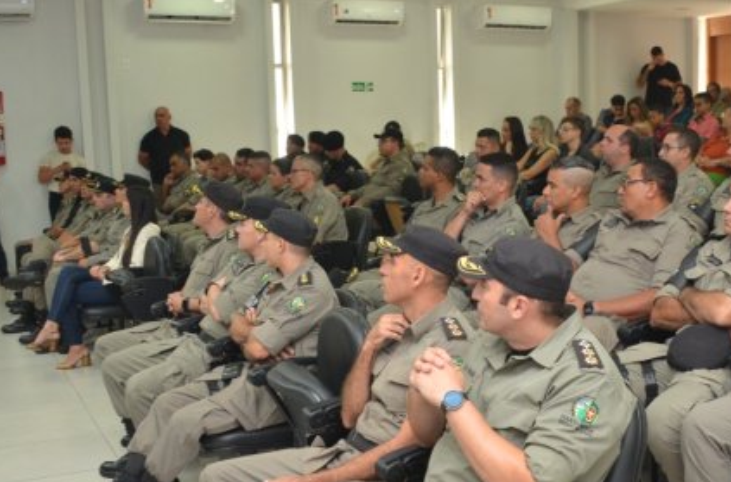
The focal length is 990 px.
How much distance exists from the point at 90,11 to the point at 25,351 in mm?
5597

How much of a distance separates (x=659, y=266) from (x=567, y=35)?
32.9 feet

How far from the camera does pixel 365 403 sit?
2.91 metres

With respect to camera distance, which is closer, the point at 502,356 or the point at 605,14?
the point at 502,356

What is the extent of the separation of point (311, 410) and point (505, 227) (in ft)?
7.95

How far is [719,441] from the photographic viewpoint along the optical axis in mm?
2835

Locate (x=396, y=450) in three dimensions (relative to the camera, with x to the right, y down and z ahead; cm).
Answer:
(8, 52, 246)

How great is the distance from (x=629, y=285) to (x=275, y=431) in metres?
1.65

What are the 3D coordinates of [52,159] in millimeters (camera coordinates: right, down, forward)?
(-3412, -880, 11260)

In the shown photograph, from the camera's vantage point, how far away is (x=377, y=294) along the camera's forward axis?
477 centimetres

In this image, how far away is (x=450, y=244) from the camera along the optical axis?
287 centimetres

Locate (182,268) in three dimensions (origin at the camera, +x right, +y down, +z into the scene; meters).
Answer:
(-1.19, 0.18, 6.59)

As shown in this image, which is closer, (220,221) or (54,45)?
(220,221)

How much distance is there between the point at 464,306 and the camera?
375 centimetres

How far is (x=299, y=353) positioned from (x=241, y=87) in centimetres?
891

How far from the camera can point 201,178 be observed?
31.6ft

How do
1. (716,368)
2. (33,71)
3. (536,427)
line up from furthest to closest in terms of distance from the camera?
(33,71)
(716,368)
(536,427)

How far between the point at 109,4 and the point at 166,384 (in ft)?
27.2

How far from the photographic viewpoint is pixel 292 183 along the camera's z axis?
715 cm

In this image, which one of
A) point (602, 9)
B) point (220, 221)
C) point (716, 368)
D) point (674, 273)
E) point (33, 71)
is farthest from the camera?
point (602, 9)

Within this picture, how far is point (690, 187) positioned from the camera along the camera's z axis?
5040mm

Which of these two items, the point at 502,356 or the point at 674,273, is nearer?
the point at 502,356

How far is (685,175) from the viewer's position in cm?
521
